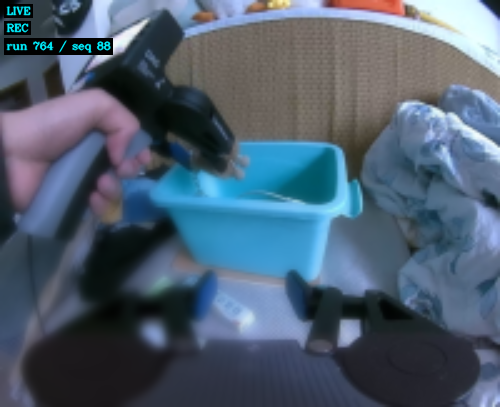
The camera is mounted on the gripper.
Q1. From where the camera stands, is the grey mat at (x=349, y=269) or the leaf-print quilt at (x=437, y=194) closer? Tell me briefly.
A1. Looks like the leaf-print quilt.

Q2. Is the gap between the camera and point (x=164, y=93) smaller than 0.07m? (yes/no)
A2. no

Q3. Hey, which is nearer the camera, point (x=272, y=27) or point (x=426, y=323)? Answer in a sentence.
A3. The nearer one is point (x=426, y=323).

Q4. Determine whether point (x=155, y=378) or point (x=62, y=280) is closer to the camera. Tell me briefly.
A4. Point (x=155, y=378).

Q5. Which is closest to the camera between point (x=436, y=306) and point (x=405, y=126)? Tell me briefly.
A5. Looks like point (x=436, y=306).

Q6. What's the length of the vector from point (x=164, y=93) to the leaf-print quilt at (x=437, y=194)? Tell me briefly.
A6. approx 0.347m

